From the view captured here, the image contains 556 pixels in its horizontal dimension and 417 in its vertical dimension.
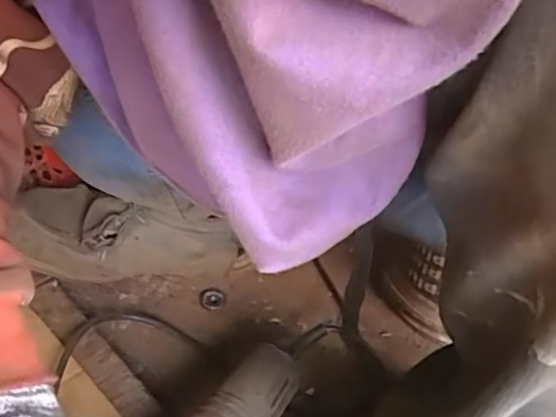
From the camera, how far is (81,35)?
0.281 m

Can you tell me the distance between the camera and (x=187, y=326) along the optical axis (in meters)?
0.624

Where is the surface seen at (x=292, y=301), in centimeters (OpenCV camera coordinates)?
(1.6, 10.3, 66.4)

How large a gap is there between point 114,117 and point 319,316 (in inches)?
16.29

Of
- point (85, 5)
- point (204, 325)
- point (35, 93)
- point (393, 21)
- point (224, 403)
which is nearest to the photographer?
point (393, 21)

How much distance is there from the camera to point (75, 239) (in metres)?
0.600

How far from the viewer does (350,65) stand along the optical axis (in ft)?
0.531

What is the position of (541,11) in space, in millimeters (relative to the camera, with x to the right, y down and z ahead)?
(62, -46, 141)

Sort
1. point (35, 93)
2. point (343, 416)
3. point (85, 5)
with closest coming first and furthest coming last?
point (85, 5) → point (35, 93) → point (343, 416)

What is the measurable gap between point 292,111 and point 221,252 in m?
0.464

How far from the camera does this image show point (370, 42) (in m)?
0.163

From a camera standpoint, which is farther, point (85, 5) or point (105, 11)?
point (85, 5)

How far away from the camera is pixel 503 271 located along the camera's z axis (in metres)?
0.195

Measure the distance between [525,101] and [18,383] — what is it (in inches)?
10.77

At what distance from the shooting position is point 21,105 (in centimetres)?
37.1

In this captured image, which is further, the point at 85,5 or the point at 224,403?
the point at 224,403

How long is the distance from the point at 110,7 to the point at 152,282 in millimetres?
481

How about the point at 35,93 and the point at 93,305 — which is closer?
the point at 35,93

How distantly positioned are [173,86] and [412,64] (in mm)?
75

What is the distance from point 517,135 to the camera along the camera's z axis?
159mm

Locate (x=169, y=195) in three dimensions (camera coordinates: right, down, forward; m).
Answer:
(-0.103, -0.012, 0.568)

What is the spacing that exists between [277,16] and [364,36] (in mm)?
24

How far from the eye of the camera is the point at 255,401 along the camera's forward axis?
463mm
